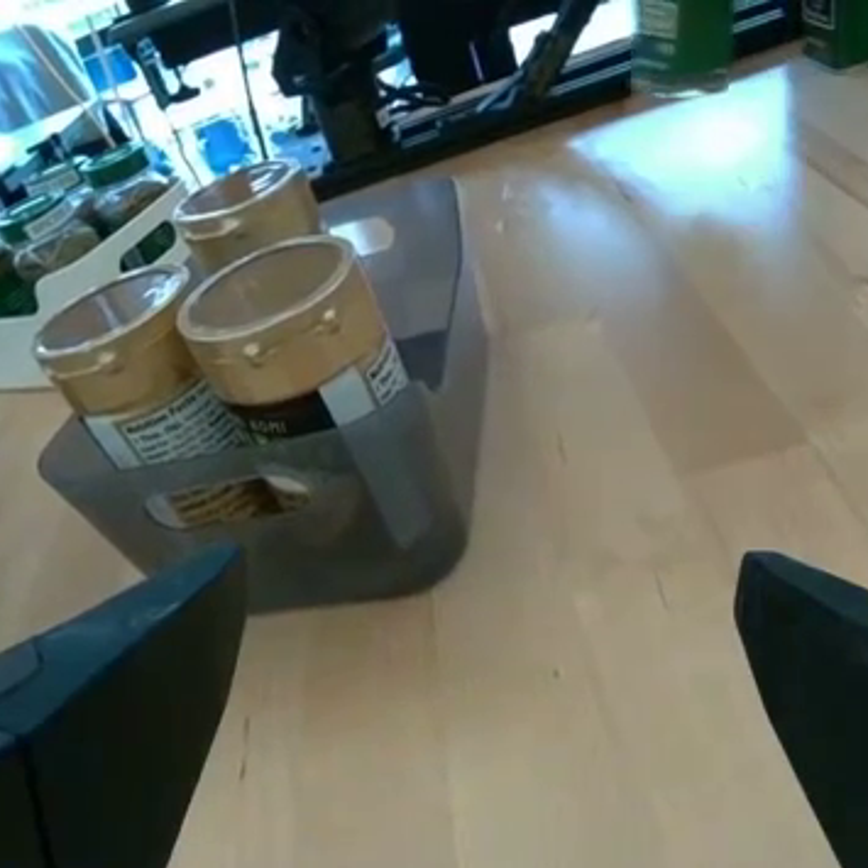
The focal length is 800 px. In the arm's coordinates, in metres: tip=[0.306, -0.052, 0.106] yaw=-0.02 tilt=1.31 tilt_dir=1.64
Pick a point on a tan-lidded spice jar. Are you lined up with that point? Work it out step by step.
Tan-lidded spice jar: pixel (250, 211)
Where the gripper would land if lowered straight down: below the picture
Error right in the picture: about -0.081 m
Error up in the picture: about 0.223 m
Picture right, in the arm's axes = (cos(yaw), sin(yaw)) = (cos(-0.02), sin(-0.02)) = (1.000, -0.020)
Picture up, in the arm's axes = (-sin(yaw), cos(yaw)) = (0.020, 1.000)
Move = error right * picture right + error up * picture up = -0.081 * (1.000, -0.020) + 0.223 * (0.020, 1.000) = (-0.077, 0.225) m
Target = tip + move = (0.306, -0.052) + (-0.077, 0.225) = (0.229, 0.173) m
Length of the move = sqrt((-0.077)^2 + 0.225^2) = 0.238 m
Lined up (within 0.02 m)? 0.238 >= 0.02, so no
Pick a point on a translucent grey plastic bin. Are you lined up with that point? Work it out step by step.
Translucent grey plastic bin: pixel (370, 546)
Where the gripper would land if lowered straight down: below the picture
Error right in the picture: about -0.057 m
Error up in the picture: about 0.117 m
Picture right, in the arm's axes = (cos(yaw), sin(yaw)) = (cos(-0.02), sin(-0.02)) = (1.000, -0.020)
Picture up, in the arm's axes = (-sin(yaw), cos(yaw)) = (0.020, 1.000)
Move = error right * picture right + error up * picture up = -0.057 * (1.000, -0.020) + 0.117 * (0.020, 1.000) = (-0.055, 0.118) m
Target = tip + move = (0.306, -0.052) + (-0.055, 0.118) = (0.251, 0.066) m
Length of the move = sqrt((-0.055)^2 + 0.118^2) = 0.130 m
Lined up (within 0.02 m)? 0.130 >= 0.02, so no
